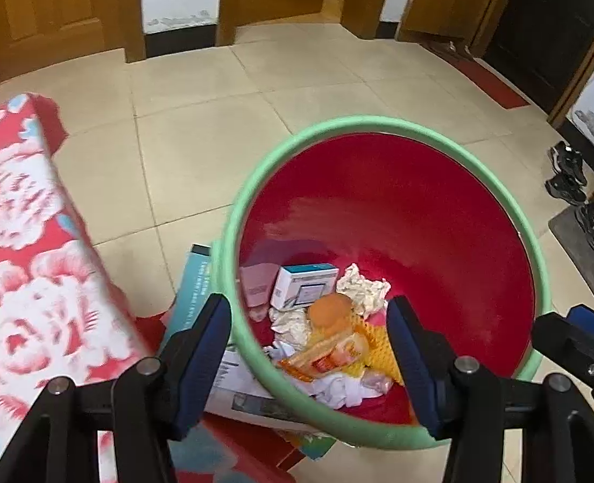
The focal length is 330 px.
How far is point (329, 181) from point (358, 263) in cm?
17.5

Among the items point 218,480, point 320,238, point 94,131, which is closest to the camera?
point 218,480

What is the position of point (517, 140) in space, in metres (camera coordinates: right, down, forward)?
(1.135, -0.500, 1.373)

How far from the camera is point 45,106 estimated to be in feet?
0.826

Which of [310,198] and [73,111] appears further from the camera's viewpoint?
[73,111]

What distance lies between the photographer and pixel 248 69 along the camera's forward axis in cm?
129.3

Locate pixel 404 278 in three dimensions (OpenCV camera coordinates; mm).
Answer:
(140, 50, 415)

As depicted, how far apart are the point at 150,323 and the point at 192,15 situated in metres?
1.414

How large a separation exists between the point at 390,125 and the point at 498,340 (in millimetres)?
204

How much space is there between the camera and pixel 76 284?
142 mm

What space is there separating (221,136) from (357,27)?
131.7 centimetres

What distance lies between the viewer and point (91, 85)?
1112 mm

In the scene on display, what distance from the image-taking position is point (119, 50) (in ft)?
4.224

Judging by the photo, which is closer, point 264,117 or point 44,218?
point 44,218

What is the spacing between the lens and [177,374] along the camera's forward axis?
7.8cm

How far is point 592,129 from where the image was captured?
1359mm

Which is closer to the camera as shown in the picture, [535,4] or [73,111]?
[73,111]

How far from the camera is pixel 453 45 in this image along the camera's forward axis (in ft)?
6.011

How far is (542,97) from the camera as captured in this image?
1693 millimetres

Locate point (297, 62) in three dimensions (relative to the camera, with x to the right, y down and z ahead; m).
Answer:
(-0.003, -0.835, 1.392)

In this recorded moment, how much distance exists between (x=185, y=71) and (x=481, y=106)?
59.63 inches

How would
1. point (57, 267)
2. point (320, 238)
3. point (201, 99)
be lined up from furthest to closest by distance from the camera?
point (201, 99), point (320, 238), point (57, 267)

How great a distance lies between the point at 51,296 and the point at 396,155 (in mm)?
284
